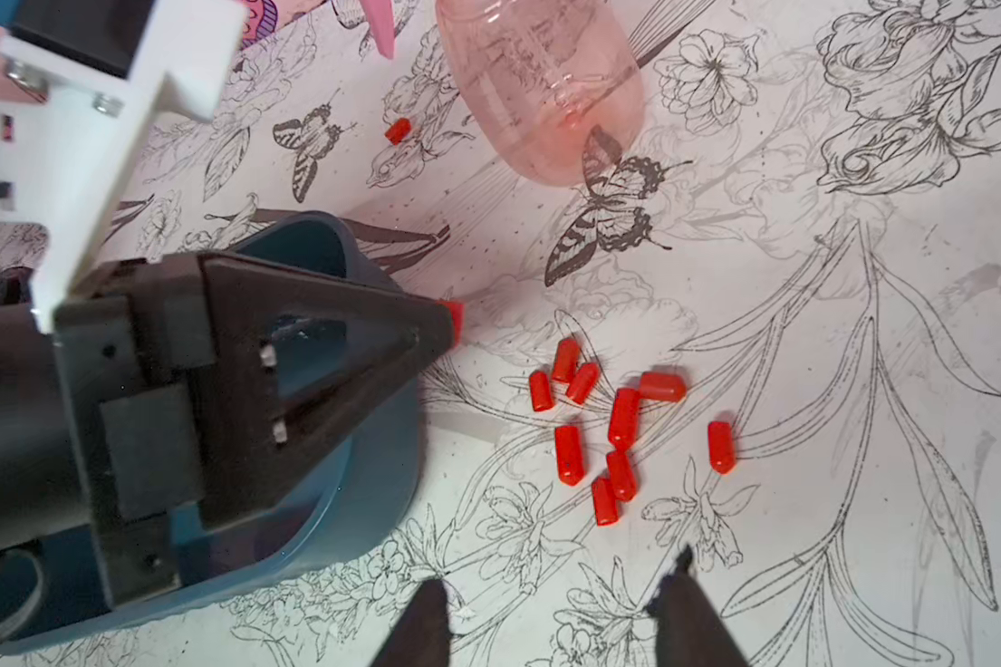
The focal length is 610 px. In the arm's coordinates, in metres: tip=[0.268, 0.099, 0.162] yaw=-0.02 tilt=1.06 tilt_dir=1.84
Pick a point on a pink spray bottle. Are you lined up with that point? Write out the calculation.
Pink spray bottle: pixel (535, 43)
Where the gripper would land if lowered vertically: (749, 633)
Gap right in the picture: about -0.043 m
Gap up in the picture: about 0.205 m
Picture right, in the arm's axes = (cos(yaw), sin(yaw)) = (cos(-0.02), sin(-0.02)) = (1.000, -0.020)
Picture up, in the arm's axes = (-sin(yaw), cos(yaw)) = (0.020, 1.000)
Move = gap right * picture right + gap up * picture up = -0.043 * (1.000, -0.020) + 0.205 * (0.020, 1.000) = (-0.039, 0.206) m
Goal = tip + move = (0.268, 0.099) + (-0.039, 0.206) = (0.229, 0.305) m
Length of the move = sqrt((-0.039)^2 + 0.206^2) = 0.210 m
Lined up (within 0.02 m)? 0.210 >= 0.02, so no
